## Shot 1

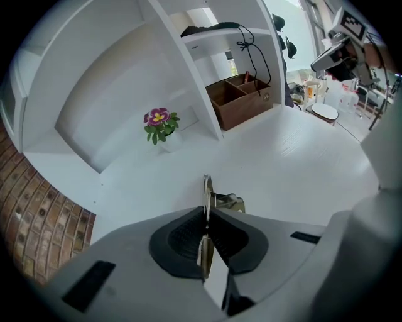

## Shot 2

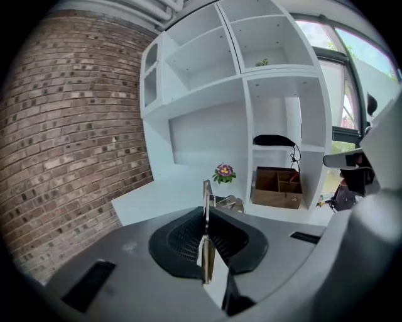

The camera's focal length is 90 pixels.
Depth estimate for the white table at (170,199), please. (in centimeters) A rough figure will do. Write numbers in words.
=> forty-six centimetres
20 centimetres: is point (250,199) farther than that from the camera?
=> yes
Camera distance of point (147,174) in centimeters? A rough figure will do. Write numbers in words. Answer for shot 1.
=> twenty-eight centimetres
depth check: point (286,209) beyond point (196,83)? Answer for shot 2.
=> no
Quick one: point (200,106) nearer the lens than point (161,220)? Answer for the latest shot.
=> no
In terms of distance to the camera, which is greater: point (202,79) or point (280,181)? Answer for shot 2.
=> point (202,79)
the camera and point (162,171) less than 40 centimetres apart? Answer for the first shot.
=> yes
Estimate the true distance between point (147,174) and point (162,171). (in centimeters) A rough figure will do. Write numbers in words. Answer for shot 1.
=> seven centimetres
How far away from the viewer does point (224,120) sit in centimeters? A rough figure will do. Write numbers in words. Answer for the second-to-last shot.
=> twenty-three centimetres
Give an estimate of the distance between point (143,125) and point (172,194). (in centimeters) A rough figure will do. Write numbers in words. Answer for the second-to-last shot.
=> forty-four centimetres
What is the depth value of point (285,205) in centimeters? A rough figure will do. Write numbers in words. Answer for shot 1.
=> eleven centimetres
